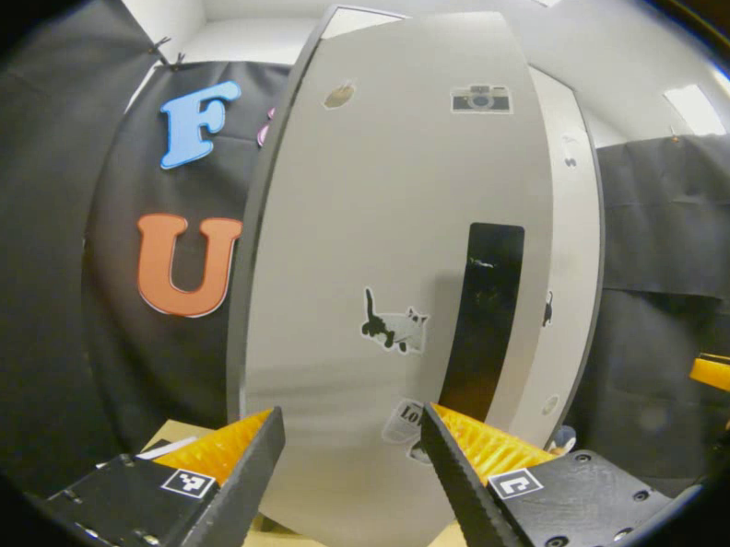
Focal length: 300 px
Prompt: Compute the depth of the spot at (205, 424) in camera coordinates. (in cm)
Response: The depth is 79.4 centimeters.

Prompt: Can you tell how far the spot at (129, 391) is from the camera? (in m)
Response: 0.689 meters, roughly.

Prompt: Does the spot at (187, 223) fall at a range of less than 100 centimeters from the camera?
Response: yes

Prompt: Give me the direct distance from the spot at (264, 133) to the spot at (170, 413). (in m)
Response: 1.132 meters or so.

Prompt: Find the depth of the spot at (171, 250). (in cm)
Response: It's about 74.6 centimeters away.

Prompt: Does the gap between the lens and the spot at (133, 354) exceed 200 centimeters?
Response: no

